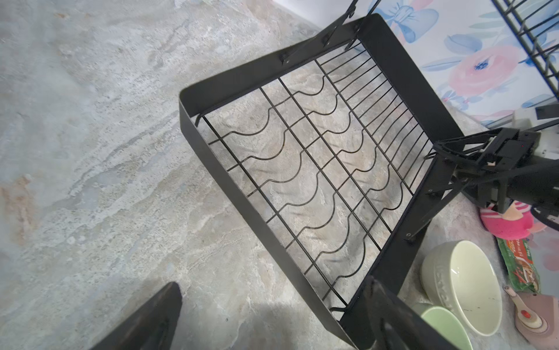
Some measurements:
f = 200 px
Prompt: Along the gripper's forward direction, how far do the fingertips have left to the dish rack located at (311,130)? In inches, please. Leave out the unit.
Response: 9.5

Prompt: What left-right and up-down translation of the end effector aligns it with the pale green bowl located at (437,316), leaving depth alone? In inches, please. Leave out the unit. Count right and down as positive.
Response: [+8.1, +6.6]

Prompt: Estimate how far the dish rack located at (311,130) sits to the left or right of the gripper tips. In inches, please. Leave out the unit. Use signs: + is right.
Response: +2.2

Prompt: Sideways, where's the cream bowl located at (458,278) compared to the fingertips? In inches, please. Leave out the unit. Positive means right.
Response: +12.5

Prompt: The dish rack located at (311,130) relative to the end effector axis, up/down, as seen from the wrist camera? In inches, please. Leave out the unit. Use signs: + is down.
Response: -0.5

